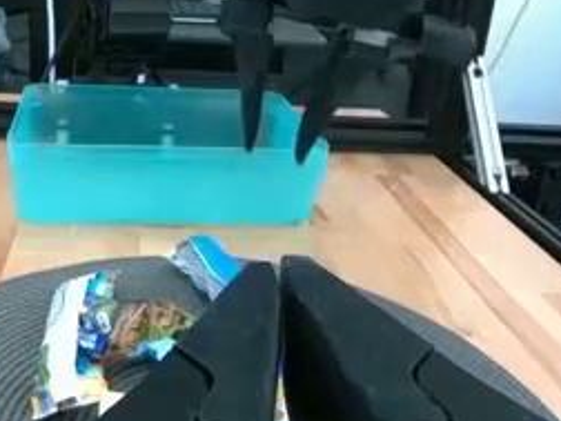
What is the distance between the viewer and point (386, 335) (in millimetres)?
80

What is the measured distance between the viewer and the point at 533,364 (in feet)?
1.49

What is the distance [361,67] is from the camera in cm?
40.2

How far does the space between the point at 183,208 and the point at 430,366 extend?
50.8 centimetres

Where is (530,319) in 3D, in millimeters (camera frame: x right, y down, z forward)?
(164, 72, 507)

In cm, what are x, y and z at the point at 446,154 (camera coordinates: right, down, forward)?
(17.7, -6.2, 80.9)

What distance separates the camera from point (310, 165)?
22.90 inches

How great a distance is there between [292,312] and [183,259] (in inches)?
16.07

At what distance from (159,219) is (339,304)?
495mm

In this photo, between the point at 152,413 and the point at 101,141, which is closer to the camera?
the point at 152,413

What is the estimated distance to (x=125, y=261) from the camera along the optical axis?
0.50 m

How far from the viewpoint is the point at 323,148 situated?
579mm

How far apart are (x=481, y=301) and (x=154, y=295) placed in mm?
226

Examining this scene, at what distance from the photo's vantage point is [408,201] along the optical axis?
686mm

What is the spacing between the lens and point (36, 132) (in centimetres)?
68.0

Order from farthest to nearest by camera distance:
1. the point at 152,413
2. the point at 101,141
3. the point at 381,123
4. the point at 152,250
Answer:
the point at 381,123 → the point at 101,141 → the point at 152,250 → the point at 152,413

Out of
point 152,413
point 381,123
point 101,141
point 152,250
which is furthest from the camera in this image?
point 381,123

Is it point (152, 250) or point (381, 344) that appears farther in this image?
point (152, 250)

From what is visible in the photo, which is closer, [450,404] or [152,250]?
[450,404]

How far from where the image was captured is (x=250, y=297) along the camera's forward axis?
0.292 ft

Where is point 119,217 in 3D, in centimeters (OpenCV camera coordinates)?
(-12.9, 0.5, 56.2)

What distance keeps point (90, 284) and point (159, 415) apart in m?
0.36

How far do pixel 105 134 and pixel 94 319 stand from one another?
14.30 inches
